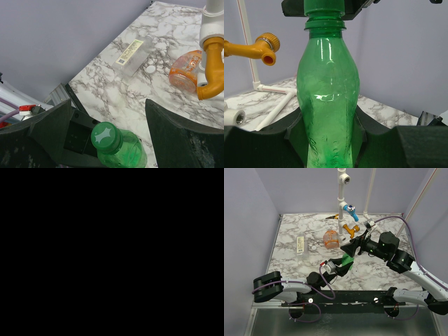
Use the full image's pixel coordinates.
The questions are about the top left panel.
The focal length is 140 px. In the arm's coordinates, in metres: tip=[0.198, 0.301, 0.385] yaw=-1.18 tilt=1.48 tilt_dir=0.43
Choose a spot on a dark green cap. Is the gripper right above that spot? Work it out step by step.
Dark green cap: pixel (105, 137)
Going straight down, the gripper lands at: (159, 151)
Gap right in the image ≈ -0.004 m
Gap up in the image ≈ -0.034 m, ignoring height (the point only appears above the landing spot because of the viewpoint)
Image right, in the arm's axes = (cos(yaw), sin(yaw)) = (cos(-1.18), sin(-1.18)) = (0.381, -0.925)
Image up, in the arm's axes = (-sin(yaw), cos(yaw)) = (0.925, 0.381)
Move = gap right × image right + gap up × image up = -0.004 × (0.381, -0.925) + (-0.034) × (0.925, 0.381) = (-0.033, -0.009) m
New position = tip + move = (0.198, 0.301) + (-0.033, -0.009) = (0.165, 0.292) m
Length of the move = √((-0.033)² + (-0.009)²) = 0.034 m
Lined up (within 0.02 m)? 0.034 ≥ 0.02, so no
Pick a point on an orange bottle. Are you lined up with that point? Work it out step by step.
Orange bottle: pixel (185, 70)
Going straight down, the gripper lands at: (159, 151)
Gap right in the image ≈ 0.145 m
Gap up in the image ≈ 0.237 m
Image right, in the arm's axes = (cos(yaw), sin(yaw)) = (cos(-1.18), sin(-1.18)) = (0.381, -0.925)
Image up, in the arm's axes = (-sin(yaw), cos(yaw)) = (0.925, 0.381)
Move = gap right × image right + gap up × image up = 0.145 × (0.381, -0.925) + 0.237 × (0.925, 0.381) = (0.274, -0.044) m
New position = tip + move = (0.198, 0.301) + (0.274, -0.044) = (0.472, 0.257) m
Length of the move = √(0.274² + (-0.044)²) = 0.278 m
Lined up (within 0.02 m)? 0.278 ≥ 0.02, so no
